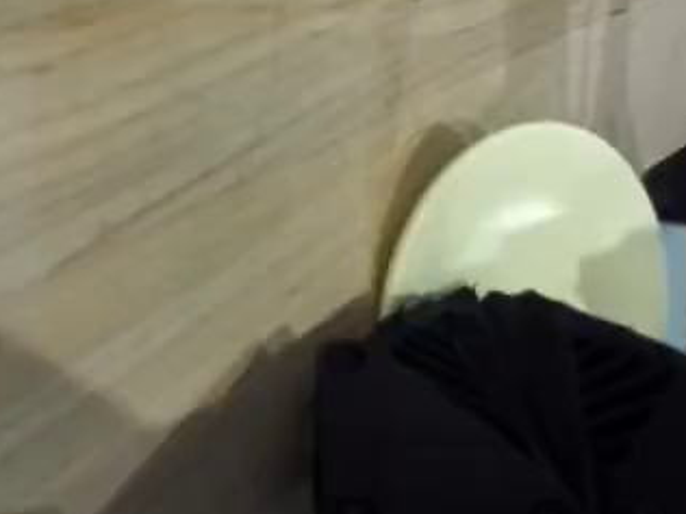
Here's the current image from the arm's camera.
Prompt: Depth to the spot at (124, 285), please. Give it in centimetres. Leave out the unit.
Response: 12.5

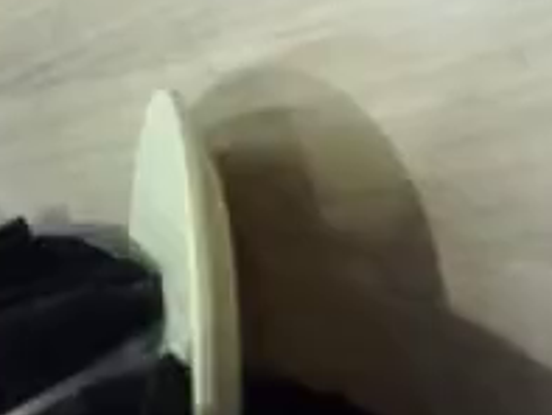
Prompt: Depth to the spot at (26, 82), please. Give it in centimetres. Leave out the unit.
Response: 29.8

